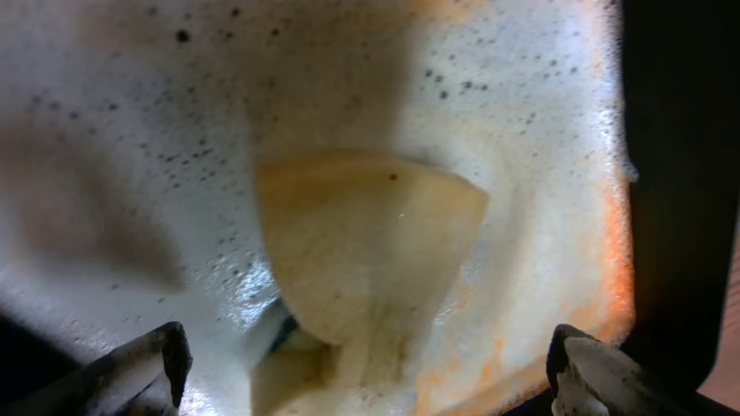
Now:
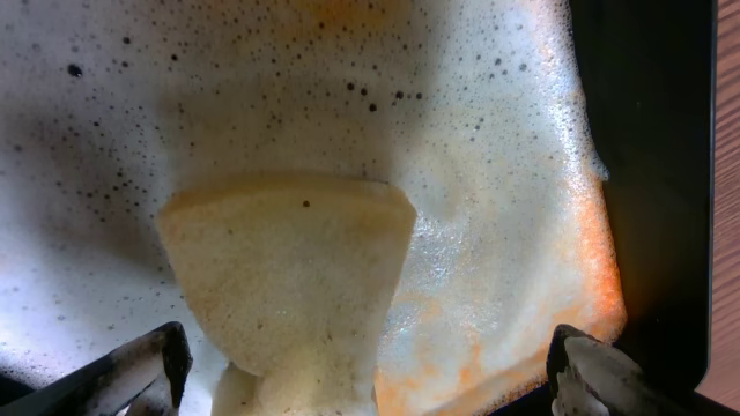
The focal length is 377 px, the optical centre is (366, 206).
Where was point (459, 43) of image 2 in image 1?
[524, 42]
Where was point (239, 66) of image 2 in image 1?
[332, 45]
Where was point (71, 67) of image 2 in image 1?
[180, 33]
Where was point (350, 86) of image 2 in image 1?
[428, 73]
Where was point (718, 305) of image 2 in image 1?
hidden
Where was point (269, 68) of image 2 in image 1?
[359, 51]
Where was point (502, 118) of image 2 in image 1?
[550, 115]
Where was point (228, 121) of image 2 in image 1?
[313, 98]
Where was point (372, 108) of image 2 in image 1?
[443, 95]
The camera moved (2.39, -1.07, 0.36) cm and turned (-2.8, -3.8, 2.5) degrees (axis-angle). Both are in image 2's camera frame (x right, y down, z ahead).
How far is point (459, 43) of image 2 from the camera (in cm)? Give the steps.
In image 1: (524, 42)
Lens distortion: small
Without the rotation = (524, 42) rotated by (2.8, 3.8, -2.5) degrees = (550, 6)
Parallax in x = 550 − 459 = 91 px
Pixels from centre = 550 − 366 = 184 px
Depth = (focal length × move right − pixels from centre × move ahead) / parallax = (377 × 2.39 − 184 × 0.36) / 91 = (901.03 − 66.24) / 91 = 834.79 / 91 = 9.2 cm
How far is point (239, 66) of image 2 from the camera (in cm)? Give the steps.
In image 1: (332, 45)
Lens distortion: small
Without the rotation = (332, 45) rotated by (2.8, 3.8, -2.5) degrees = (349, 25)
Parallax in x = 349 − 239 = 110 px
Pixels from centre = 349 − 366 = -17 px
Depth = (focal length × move right − pixels from centre × move ahead) / parallax = (377 × 2.39 − (-17) × 0.36) / 110 = (901.03 − (-6.12)) / 110 = 907.15 / 110 = 8.2 cm
